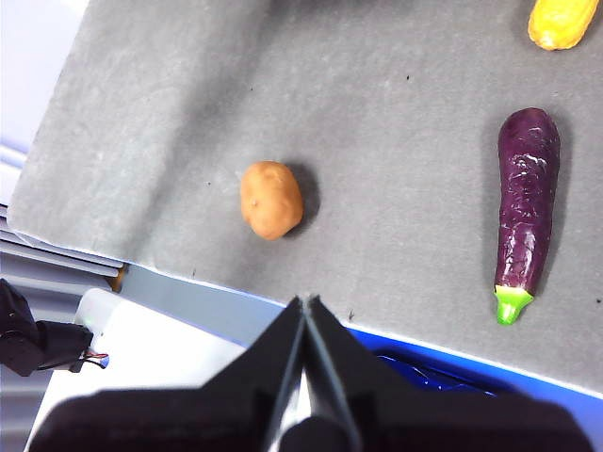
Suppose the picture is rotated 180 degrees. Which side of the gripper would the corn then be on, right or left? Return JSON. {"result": "left"}
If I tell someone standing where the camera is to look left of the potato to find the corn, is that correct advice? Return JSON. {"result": "no"}
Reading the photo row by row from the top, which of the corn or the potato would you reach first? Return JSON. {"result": "the corn"}
